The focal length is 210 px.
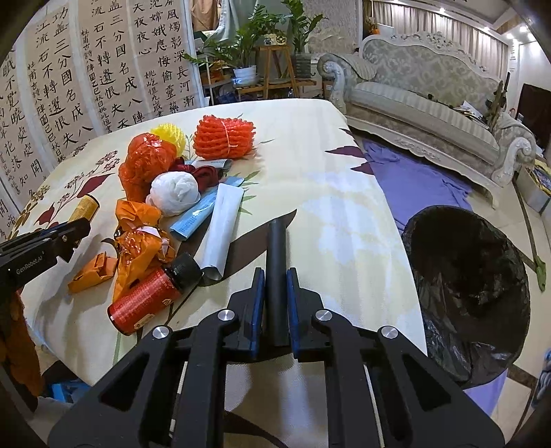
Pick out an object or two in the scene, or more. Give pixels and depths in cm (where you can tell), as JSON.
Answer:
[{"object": "black bag", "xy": [472, 276]}, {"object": "blue packet", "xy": [203, 214], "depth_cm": 16.4}, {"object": "red-labelled bottle", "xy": [152, 298], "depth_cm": 10.5}, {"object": "thin black tube", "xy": [276, 262], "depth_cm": 12.9}, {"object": "orange foam net", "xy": [224, 138]}, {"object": "pale flat pouch", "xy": [224, 221], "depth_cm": 15.3}]

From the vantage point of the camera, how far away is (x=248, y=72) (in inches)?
43.37

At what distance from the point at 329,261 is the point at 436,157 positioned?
1.616 m

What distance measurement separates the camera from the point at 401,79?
1.381m

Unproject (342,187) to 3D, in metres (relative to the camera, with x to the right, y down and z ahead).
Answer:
(0.061, -0.032, 0.187)

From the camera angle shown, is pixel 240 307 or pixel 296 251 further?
pixel 296 251

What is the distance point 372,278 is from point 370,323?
1.20 inches

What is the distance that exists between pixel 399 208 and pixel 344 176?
0.999 meters

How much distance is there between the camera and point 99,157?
328mm

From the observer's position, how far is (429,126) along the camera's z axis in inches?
42.17

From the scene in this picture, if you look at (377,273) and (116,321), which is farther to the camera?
(377,273)

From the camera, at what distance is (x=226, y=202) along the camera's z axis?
0.552ft

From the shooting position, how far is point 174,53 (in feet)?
2.525

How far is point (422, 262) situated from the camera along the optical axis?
294 millimetres

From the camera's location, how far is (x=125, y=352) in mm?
94

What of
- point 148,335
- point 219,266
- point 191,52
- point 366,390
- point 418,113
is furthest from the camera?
point 418,113

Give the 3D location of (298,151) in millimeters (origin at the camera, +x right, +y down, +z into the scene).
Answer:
(26, -83, 237)

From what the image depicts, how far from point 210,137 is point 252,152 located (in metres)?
0.060
